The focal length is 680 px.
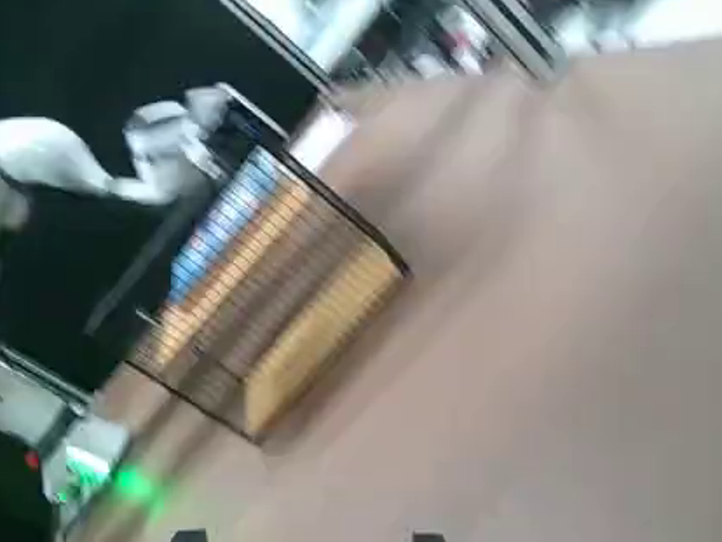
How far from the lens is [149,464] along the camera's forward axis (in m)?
1.15

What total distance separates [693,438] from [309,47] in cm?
179.2

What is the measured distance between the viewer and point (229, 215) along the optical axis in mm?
828

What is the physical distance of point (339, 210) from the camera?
80.6 cm

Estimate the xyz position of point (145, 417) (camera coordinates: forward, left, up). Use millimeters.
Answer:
(1371, 446, -304)

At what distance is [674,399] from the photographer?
404 mm

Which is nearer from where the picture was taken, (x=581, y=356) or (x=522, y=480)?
(x=522, y=480)

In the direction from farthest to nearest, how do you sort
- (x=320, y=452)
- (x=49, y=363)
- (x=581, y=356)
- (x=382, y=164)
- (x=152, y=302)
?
1. (x=49, y=363)
2. (x=382, y=164)
3. (x=152, y=302)
4. (x=320, y=452)
5. (x=581, y=356)

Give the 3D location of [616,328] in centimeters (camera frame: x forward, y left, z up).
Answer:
(48.2, -18.2, -4.2)

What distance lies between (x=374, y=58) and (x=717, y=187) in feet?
4.11

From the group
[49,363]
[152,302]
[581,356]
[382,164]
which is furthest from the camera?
[49,363]

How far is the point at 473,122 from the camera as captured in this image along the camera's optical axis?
3.160ft

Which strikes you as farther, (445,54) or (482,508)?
(445,54)

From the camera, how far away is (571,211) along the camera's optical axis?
623 mm

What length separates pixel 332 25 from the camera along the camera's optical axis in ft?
6.99

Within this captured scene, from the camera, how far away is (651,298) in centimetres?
47.3

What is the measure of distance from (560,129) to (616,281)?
10.89 inches

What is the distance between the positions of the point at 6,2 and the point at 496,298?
159.5cm

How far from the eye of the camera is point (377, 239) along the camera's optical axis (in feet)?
2.66

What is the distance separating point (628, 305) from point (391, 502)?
24.7 centimetres

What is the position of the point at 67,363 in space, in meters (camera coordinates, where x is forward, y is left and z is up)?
(1.896, 0.840, -0.265)

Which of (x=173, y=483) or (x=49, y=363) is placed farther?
(x=49, y=363)

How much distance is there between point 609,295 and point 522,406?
0.349 feet
